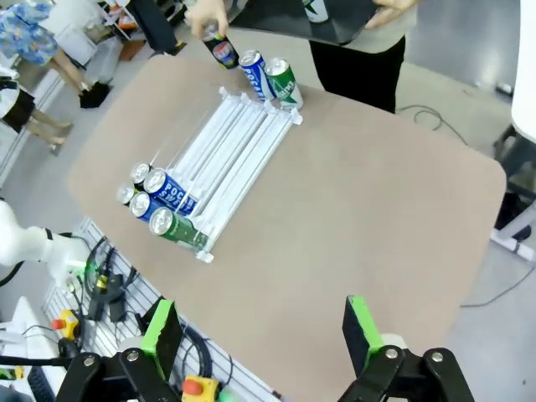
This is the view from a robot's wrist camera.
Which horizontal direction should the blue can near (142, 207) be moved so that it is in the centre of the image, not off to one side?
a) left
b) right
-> b
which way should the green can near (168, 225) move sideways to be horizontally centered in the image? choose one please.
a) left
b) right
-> b
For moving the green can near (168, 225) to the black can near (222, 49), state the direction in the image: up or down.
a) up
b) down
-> a
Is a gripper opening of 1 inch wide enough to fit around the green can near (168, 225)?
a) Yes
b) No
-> b
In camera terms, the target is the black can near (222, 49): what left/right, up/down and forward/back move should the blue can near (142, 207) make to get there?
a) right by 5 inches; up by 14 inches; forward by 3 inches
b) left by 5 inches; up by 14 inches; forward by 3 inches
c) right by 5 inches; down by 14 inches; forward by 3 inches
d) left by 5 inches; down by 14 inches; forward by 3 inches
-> a
